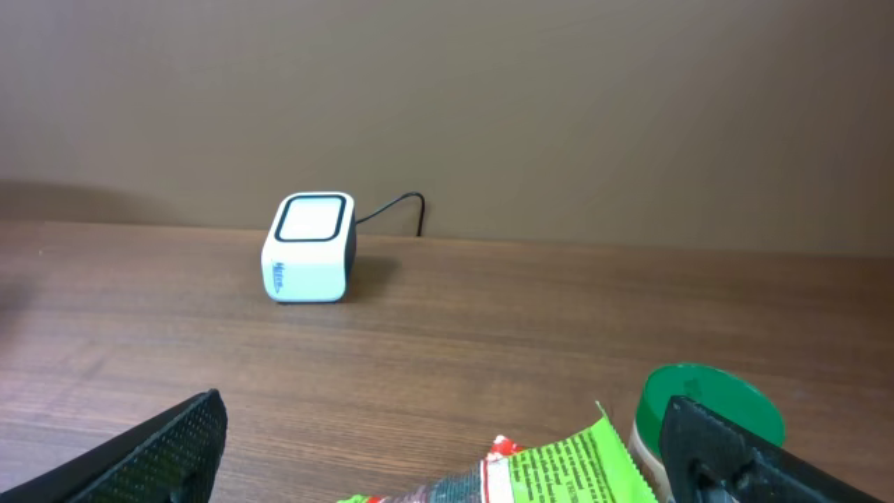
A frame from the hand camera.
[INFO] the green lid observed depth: 24.9 centimetres
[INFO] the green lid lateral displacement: right: 14.9 centimetres
